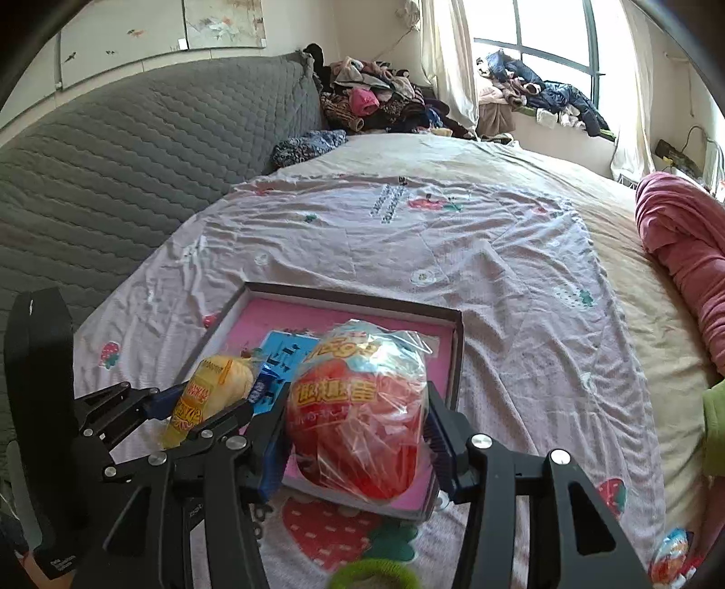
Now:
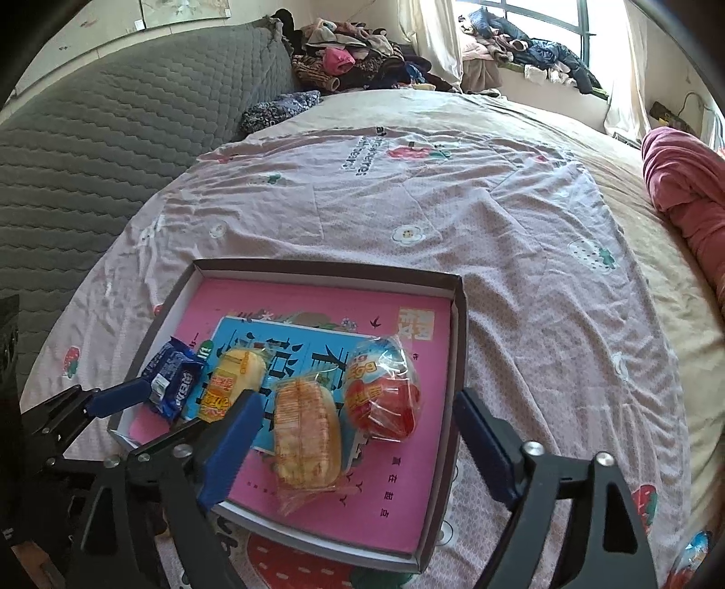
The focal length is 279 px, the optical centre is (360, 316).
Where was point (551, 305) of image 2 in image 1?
[531, 335]
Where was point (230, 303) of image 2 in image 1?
[277, 320]
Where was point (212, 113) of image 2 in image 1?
[247, 144]
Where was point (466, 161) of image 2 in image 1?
[473, 214]
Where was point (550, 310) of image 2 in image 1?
[530, 339]
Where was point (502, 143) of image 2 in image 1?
[507, 196]
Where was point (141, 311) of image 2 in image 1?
[189, 319]
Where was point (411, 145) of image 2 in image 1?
[428, 197]
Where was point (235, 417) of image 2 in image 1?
on the gripper
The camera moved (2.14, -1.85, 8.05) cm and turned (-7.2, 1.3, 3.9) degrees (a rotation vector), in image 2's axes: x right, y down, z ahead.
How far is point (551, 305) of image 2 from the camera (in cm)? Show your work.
Same point in image 1: (531, 335)
Lens distortion: too large to triangulate
Depth by eye ≈ 22.6 cm
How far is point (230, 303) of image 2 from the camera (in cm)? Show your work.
Same point in image 1: (277, 320)
Lens distortion: too large to triangulate
Depth by eye ≈ 28.4 cm
